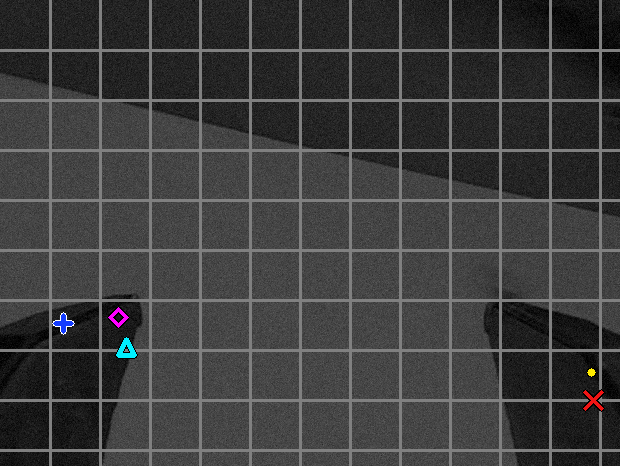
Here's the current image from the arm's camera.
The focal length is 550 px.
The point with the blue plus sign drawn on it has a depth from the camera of 7.7 centimetres.
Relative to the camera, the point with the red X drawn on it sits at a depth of 6.3 centimetres.
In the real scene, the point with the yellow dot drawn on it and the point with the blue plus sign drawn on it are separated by 6.9 centimetres, point to point.
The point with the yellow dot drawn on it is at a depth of 6.4 centimetres.
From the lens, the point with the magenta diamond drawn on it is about 9.2 centimetres away.
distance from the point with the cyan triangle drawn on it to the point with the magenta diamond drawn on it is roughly 0.6 centimetres
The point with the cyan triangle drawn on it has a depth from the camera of 9.5 centimetres.
